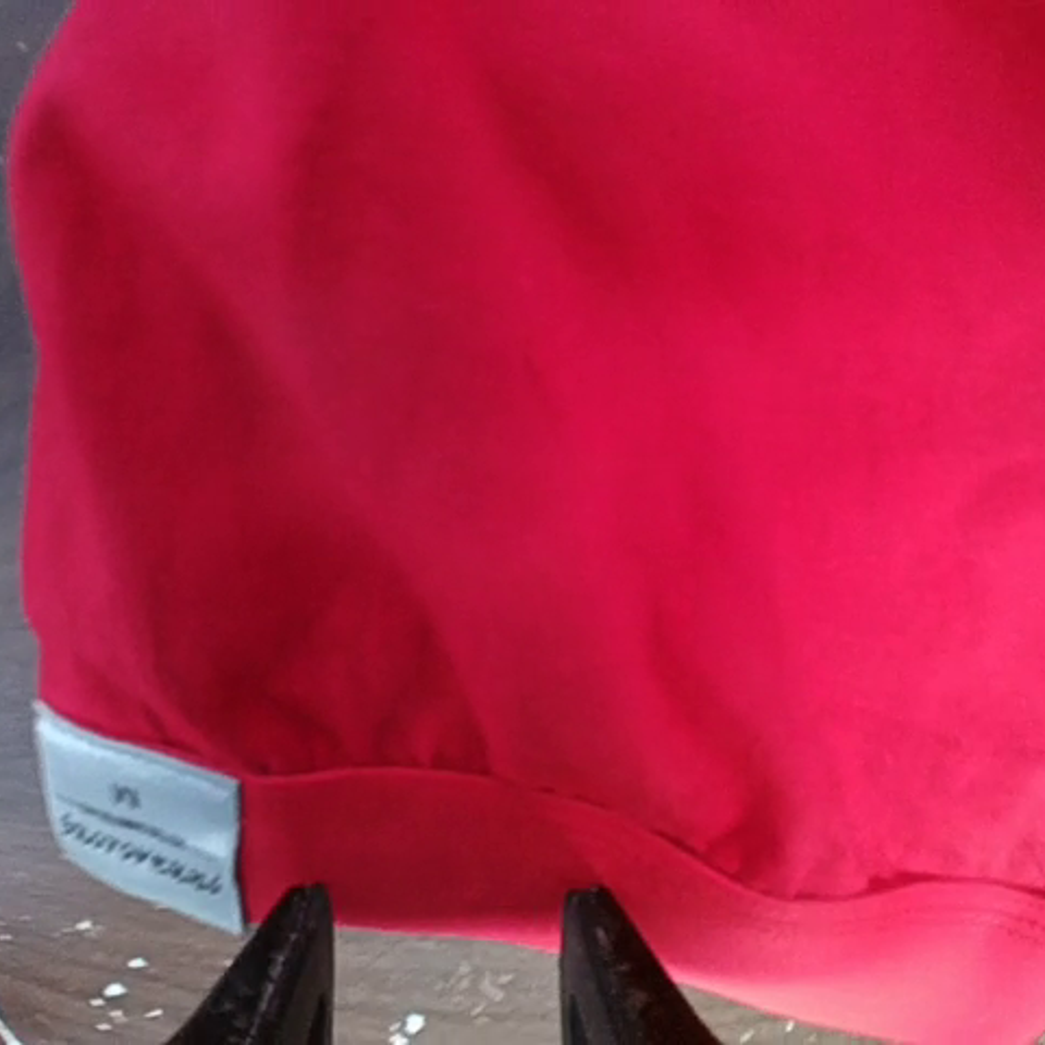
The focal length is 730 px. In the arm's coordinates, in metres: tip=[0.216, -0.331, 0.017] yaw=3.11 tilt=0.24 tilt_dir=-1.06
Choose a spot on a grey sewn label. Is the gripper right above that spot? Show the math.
Grey sewn label: pixel (146, 821)
Where the gripper would land: (443, 914)
Gap right in the picture ≈ -0.039 m
Gap up in the picture ≈ 0.015 m
Picture right, in the arm's axes = (cos(yaw), sin(yaw)) = (cos(3.11), sin(3.11)) = (-1.000, 0.032)
Picture up, in the arm's axes = (-sin(yaw), cos(yaw)) = (-0.032, -1.000)
Move = gap right × picture right + gap up × picture up = -0.039 × (-1.000, 0.032) + 0.015 × (-0.032, -1.000) = (0.039, -0.016) m
New position = tip + move = (0.216, -0.331) + (0.039, -0.016) = (0.255, -0.347) m
Distance to move = √(0.039² + (-0.016)²) = 0.042 m
Lined up (within 0.02 m)? 0.042 ≥ 0.02, so no
